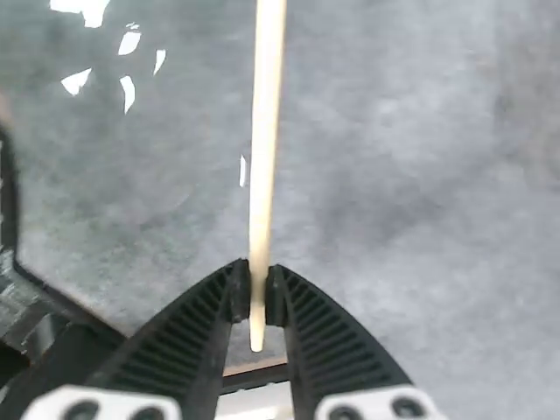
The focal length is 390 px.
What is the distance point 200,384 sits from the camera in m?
0.08

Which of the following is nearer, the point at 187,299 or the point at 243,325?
the point at 187,299

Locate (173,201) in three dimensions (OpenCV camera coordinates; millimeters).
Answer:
(-48, -4, 166)

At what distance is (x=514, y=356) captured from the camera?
0.19 meters

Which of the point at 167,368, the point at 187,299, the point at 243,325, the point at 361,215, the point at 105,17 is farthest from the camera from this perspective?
the point at 243,325

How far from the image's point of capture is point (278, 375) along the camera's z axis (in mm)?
196

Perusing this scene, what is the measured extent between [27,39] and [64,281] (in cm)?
10.3

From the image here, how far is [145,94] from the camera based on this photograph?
0.15 metres

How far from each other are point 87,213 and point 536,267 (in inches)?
7.75

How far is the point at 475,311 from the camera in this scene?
0.606 feet

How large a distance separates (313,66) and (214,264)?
0.09 metres

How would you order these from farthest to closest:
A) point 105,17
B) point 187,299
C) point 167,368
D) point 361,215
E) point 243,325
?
1. point 243,325
2. point 361,215
3. point 105,17
4. point 187,299
5. point 167,368

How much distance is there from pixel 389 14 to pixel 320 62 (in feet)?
0.09

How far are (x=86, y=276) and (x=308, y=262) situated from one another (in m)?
0.10

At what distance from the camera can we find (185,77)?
147mm

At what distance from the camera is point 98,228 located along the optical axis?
17.1 cm

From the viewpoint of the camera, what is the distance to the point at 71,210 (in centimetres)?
16.8

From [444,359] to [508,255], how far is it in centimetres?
6.1

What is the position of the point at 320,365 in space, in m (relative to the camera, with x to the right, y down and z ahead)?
(0.007, 0.035, 0.088)

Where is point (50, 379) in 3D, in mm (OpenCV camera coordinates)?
(-97, 69, 160)

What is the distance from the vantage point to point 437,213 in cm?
16.6

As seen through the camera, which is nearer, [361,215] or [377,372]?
[377,372]

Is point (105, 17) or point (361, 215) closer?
point (105, 17)
